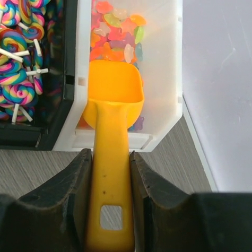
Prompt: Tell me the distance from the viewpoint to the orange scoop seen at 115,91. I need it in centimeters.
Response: 19 cm

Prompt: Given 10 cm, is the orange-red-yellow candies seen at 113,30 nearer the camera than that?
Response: no

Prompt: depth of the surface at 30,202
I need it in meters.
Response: 0.07 m

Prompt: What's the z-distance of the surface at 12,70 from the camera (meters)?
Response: 0.18 m

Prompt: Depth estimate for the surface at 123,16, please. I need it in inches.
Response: 11 in

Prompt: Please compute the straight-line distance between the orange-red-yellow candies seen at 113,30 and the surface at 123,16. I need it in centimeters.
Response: 2 cm

